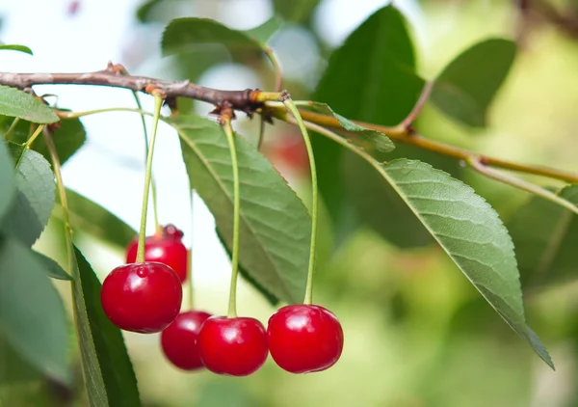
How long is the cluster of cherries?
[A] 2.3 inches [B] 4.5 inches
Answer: [A]
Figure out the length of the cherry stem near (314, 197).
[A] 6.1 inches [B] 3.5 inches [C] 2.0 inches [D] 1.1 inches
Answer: [C]
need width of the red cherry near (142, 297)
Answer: 0.7 inches
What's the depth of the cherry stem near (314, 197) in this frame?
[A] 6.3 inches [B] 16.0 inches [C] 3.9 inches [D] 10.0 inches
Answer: [D]
